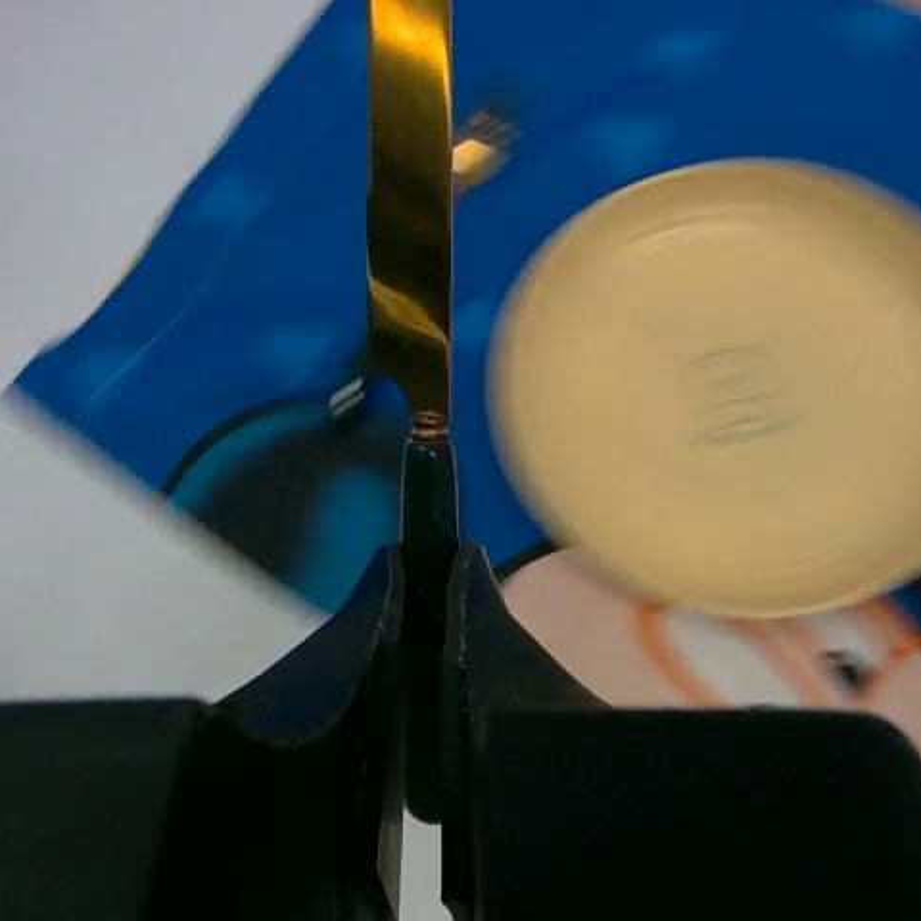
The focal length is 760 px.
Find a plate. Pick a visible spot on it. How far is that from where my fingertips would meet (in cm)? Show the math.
Where the fingertips would meet: pixel (435, 564), depth ≈ 14.9 cm
Plate: pixel (755, 365), depth ≈ 33.2 cm
Ahead = object depth − fingertip depth = 33.2 − 14.9 = 18.3 cm
Right of the fingertips ≈ 13.4 cm
Down from the fingertips ≈ -6.3 cm
Distance = √(ahead² + right² + down²) = √(18.3² + 13.4² + (-6.3)²) = 23.5 cm
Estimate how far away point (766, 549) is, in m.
0.310
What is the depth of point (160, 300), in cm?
38.5
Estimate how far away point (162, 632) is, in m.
0.344
